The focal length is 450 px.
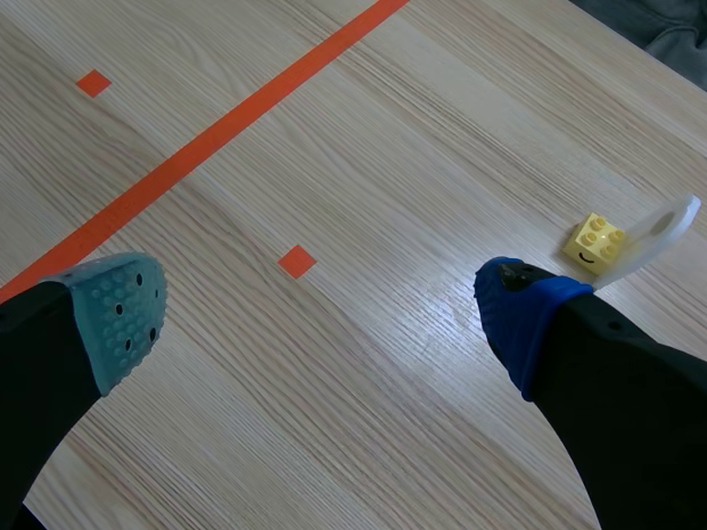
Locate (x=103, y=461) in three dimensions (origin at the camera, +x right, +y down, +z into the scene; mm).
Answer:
(-146, 115, 260)

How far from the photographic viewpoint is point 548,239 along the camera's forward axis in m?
0.351

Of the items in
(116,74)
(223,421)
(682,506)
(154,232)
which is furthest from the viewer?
(116,74)

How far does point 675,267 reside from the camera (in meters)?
0.356

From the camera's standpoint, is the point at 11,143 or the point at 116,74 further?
the point at 116,74

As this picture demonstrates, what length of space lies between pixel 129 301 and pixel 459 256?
268mm

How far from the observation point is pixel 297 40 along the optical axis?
0.391m

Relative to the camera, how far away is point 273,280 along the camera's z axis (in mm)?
312

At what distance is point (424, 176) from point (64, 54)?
305 mm

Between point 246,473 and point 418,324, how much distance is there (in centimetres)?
14.6

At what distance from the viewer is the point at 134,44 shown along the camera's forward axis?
0.367 metres

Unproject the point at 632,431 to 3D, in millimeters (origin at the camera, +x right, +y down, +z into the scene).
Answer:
(46, 27, 72)

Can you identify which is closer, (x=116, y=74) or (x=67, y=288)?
(x=67, y=288)

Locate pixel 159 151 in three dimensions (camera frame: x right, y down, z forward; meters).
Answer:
(-0.146, -0.085, 0.336)

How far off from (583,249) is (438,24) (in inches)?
9.97

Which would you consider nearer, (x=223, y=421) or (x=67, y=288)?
(x=67, y=288)

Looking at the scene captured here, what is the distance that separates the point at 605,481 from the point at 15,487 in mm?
103

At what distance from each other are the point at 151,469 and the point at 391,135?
0.957 ft

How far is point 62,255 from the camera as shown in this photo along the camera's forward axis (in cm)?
29.9

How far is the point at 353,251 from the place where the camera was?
0.327 m

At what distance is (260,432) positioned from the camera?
27.6cm

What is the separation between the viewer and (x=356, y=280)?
32.0 cm

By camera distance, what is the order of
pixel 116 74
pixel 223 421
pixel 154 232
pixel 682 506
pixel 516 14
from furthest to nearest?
pixel 516 14 → pixel 116 74 → pixel 154 232 → pixel 223 421 → pixel 682 506
